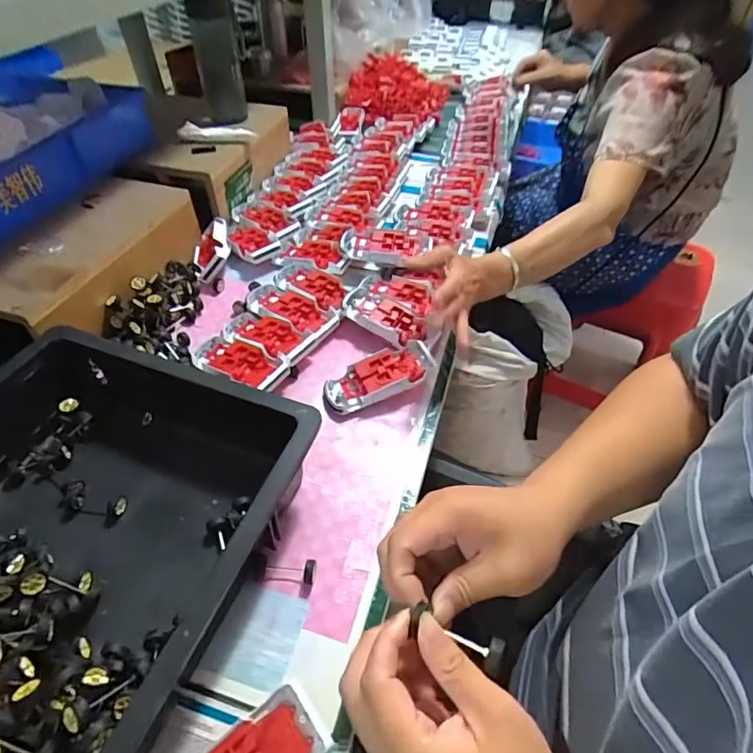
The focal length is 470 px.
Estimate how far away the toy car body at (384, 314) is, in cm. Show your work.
Opposite edges: (347, 295), (422, 339)
True span ≈ 11.2 cm
Span in pixels = √((422 - 347)² + (339 - 295)²) = 87 px
Distance = focal length · true span / span in pixels = 470 · 11.2 / 87 = 60.5 cm
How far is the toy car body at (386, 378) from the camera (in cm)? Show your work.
Opposite edges: (324, 400), (431, 355)
True span ≈ 13.6 cm
Span in pixels = √((431 - 324)² + (400 - 355)²) = 116 px
Distance = focal length · true span / span in pixels = 470 · 13.6 / 116 = 55.1 cm
